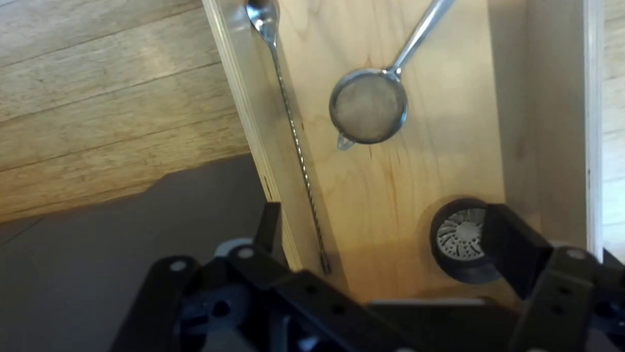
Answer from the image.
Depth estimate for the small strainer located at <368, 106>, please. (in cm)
Around 37.0cm.
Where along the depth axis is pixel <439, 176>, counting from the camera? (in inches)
15.5in or so.
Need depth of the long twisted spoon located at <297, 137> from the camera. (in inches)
Roughly 15.4in from the viewpoint.
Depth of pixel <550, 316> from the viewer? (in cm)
8.3cm from the camera.
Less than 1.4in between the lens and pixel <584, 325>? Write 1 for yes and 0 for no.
0
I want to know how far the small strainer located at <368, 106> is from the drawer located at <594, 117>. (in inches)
Around 7.1in.
